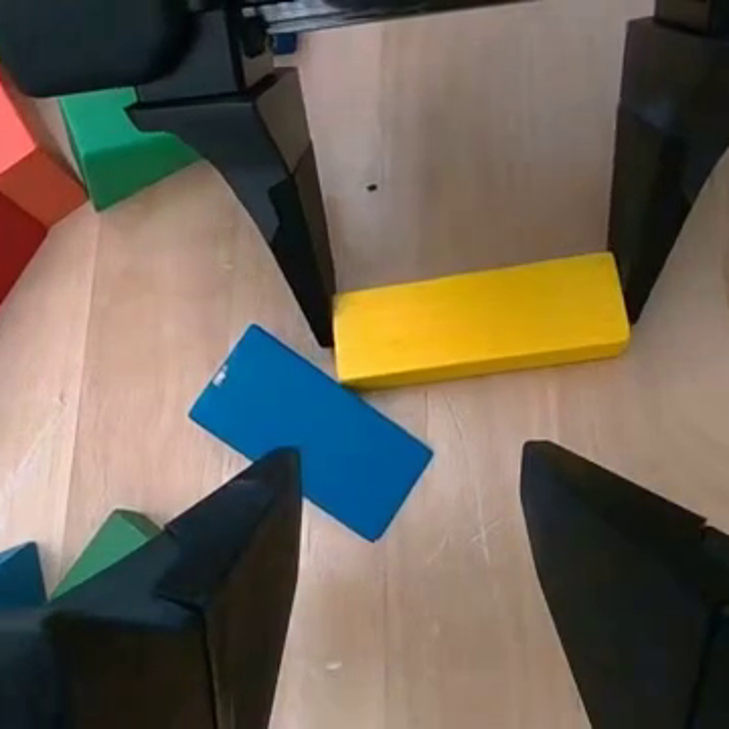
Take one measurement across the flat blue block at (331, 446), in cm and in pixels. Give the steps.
True size ≈ 6.0 cm
Opposite edges: (219, 369), (406, 497)
Size in pixels = √((406 − 219)² + (497 − 369)²) = 227 px
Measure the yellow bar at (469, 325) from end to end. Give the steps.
True size ≈ 7.5 cm
Opposite edges: (332, 347), (622, 302)
Size in pixels = √((622 − 332)² + (347 − 302)²) = 293 px
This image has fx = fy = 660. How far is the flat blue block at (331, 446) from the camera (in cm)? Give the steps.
Distance = focal length × true size ÷ size in pixels = 660 × 6.0 ÷ 227 = 17.4 cm
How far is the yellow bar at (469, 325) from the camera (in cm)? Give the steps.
Distance = focal length × true size ÷ size in pixels = 660 × 7.5 ÷ 293 = 16.9 cm
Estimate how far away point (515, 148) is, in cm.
19.8
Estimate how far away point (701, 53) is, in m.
0.124
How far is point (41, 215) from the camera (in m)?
0.212
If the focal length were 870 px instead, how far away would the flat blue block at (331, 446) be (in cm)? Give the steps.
Distance = focal length × true size ÷ size in pixels = 870 × 6.0 ÷ 227 = 23.0 cm
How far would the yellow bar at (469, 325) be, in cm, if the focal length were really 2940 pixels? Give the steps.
Distance = focal length × true size ÷ size in pixels = 2940 × 7.5 ÷ 293 = 75.3 cm
